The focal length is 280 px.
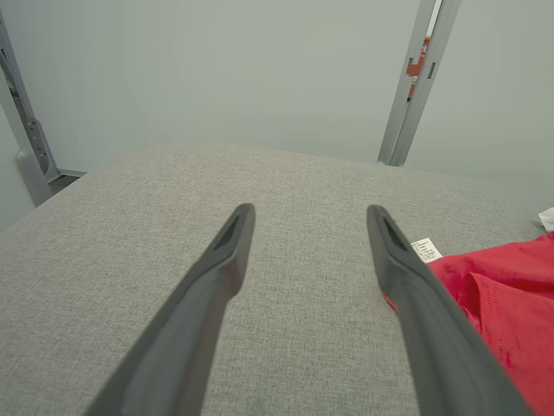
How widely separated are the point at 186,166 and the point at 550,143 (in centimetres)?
85.7

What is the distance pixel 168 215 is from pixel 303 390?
203 mm

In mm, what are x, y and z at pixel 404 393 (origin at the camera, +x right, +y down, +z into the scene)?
(79, 115, 169)

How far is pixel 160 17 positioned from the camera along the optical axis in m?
0.627

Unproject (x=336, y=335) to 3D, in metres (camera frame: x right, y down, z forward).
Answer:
(0.042, 0.089, 0.196)

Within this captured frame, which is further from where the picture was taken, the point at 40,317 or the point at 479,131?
the point at 479,131

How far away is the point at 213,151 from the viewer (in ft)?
1.426

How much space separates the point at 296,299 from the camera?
0.714 ft

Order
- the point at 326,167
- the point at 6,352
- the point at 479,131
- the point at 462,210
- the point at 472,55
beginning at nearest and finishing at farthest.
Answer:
the point at 6,352, the point at 462,210, the point at 326,167, the point at 472,55, the point at 479,131

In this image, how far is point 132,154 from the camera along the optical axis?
1.393ft

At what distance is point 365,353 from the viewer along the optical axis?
0.613ft

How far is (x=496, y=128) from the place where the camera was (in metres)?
0.639

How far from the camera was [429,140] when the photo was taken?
2.248 ft

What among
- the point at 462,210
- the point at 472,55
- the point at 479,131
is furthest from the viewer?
the point at 479,131

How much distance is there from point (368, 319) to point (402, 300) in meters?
0.148

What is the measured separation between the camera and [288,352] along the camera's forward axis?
0.187 metres

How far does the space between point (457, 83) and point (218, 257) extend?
73.9 centimetres

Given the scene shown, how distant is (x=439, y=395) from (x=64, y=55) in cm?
94.9

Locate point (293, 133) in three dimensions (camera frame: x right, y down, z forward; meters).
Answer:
(0.043, -0.195, 0.732)

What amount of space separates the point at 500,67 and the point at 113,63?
2.982 feet

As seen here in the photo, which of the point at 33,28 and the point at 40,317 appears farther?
the point at 33,28

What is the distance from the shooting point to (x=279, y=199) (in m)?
0.321

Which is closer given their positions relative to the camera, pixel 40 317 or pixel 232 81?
pixel 40 317
